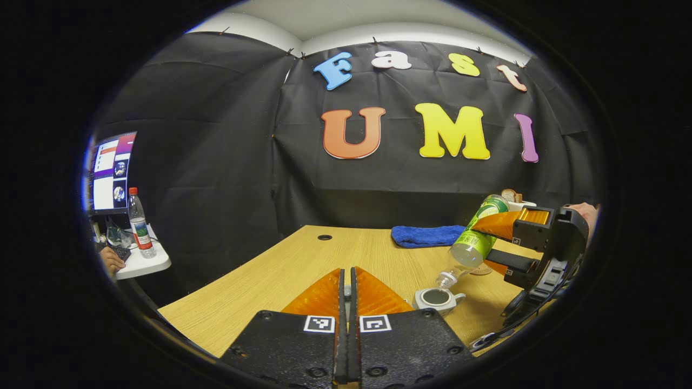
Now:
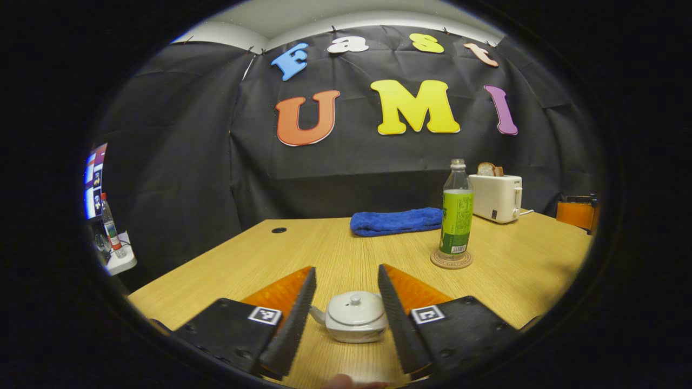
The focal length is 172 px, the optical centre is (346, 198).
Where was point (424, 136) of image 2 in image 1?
[459, 161]
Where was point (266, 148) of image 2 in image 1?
[312, 157]
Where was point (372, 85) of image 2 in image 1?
[416, 107]
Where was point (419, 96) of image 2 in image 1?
[457, 123]
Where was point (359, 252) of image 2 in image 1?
[405, 261]
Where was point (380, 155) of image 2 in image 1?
[421, 176]
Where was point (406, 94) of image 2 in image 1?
[447, 119]
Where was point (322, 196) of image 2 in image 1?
[364, 208]
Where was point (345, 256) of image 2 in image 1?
[394, 264]
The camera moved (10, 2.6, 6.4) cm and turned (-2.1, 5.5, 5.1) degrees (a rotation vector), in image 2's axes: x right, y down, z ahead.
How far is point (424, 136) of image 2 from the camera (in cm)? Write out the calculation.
Same point in image 1: (459, 161)
Lens distortion: too large to triangulate
Depth by eye ≈ 54.5 cm
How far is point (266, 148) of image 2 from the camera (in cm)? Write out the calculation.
Same point in image 1: (312, 157)
Lens distortion: too large to triangulate
Depth by eye ≈ 67.9 cm
